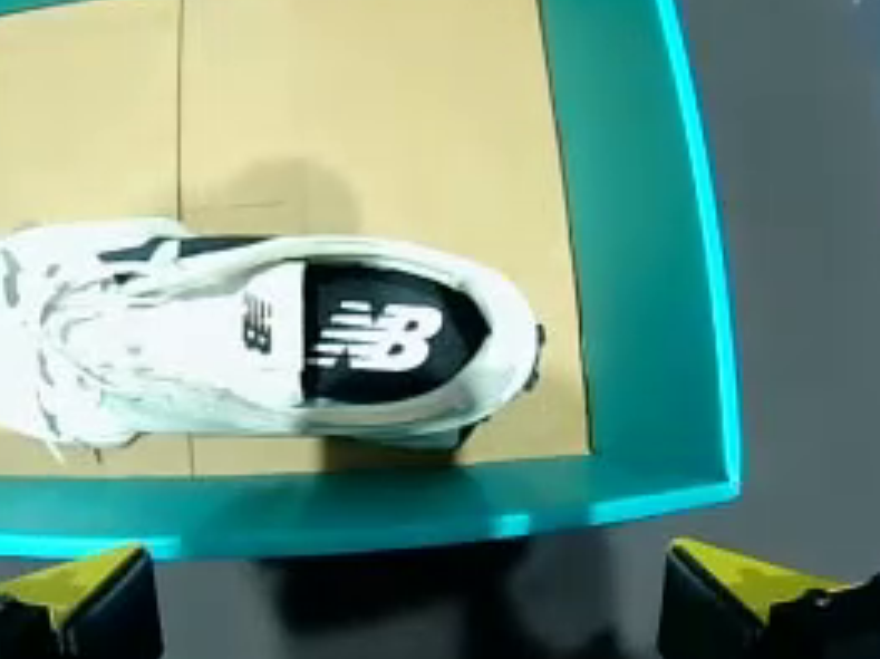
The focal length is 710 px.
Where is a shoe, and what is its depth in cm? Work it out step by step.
Location: (138, 326)
Edges: (227, 239), (227, 433)
Size in pixels = 433 - 239 = 194 px
True size ≈ 7.4 cm
Distance from the camera = focal length * true size / size in pixels = 710 * 7.4 / 194 = 27.1 cm
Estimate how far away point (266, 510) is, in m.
0.256
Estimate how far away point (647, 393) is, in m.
0.298
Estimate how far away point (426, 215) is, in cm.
37.3
